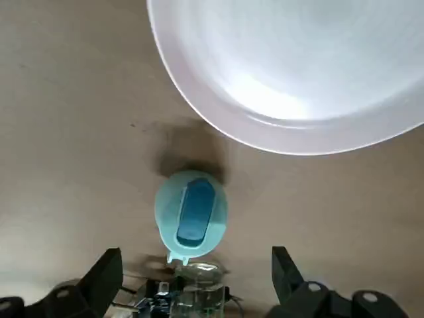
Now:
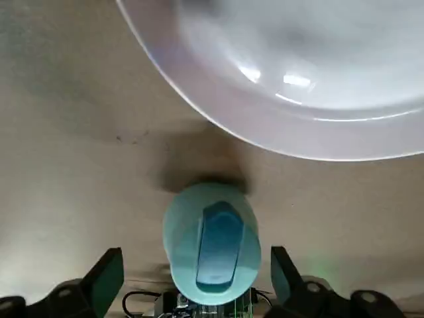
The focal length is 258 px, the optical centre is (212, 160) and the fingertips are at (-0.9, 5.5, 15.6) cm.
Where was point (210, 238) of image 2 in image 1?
[191, 201]
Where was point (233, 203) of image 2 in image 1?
[210, 181]
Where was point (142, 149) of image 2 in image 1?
[148, 136]
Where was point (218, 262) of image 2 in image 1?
[194, 221]
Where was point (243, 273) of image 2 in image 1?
[212, 234]
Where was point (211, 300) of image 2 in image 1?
[187, 252]
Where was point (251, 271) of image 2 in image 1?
[217, 234]
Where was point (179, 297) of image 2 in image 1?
[160, 285]
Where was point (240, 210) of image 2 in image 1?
[214, 187]
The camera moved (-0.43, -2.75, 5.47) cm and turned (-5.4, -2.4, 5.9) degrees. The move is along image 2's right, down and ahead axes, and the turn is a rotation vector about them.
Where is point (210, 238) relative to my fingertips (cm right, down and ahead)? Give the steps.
In image 1: (191, 201)
Lens distortion: small
Without the rotation = (191, 201) rotated by (5.4, 2.4, -5.9) degrees = (205, 178)
Shift in y = 178 - 238 = -60 px
Pixels from centre = 178 - 160 = 18 px
Depth = (focal length * move down - pixels from centre * move ahead) / shift = (258 * (-2.75) - 18 * 5.47) / (-60) = (-709.5 - 98.46) / (-60) = -807.96 / (-60) = 13.5 cm
Right of the camera = (x - centre x) * depth / focal length = (210 - 212) * 13.5 / 258 = -0.1 cm
Down from the camera = (y - centre y) * depth / focal length = (238 - 160) * 13.5 / 258 = 4.1 cm
From the fingertips = (right, down, depth) - fingertips = (-0.1, 4.1, 13.5) - (-0.9, 5.5, 15.6) = (0.8, -1.4, -2.1) cm
Between the fingers? maybe
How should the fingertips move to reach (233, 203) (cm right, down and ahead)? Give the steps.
In image 1: (210, 181)
Lens distortion: small
Without the rotation = (210, 181) rotated by (5.4, 2.4, -5.9) degrees = (222, 156)
Shift in y = 156 - 203 = -47 px
Pixels from centre = 156 - 160 = -4 px
Depth = (focal length * move down - pixels from centre * move ahead) / shift = (258 * (-2.75) - (-4) * 5.47) / (-47) = (-709.5 - (-21.88)) / (-47) = -687.62 / (-47) = 14.6 cm
Right of the camera = (x - centre x) * depth / focal length = (233 - 212) * 14.6 / 258 = 1.2 cm
Down from the camera = (y - centre y) * depth / focal length = (203 - 160) * 14.6 / 258 = 2.4 cm
From the fingertips = (right, down, depth) - fingertips = (1.2, 2.4, 14.6) - (-0.9, 5.5, 15.6) = (2.1, -3.1, -1.0) cm
Between the fingers? no
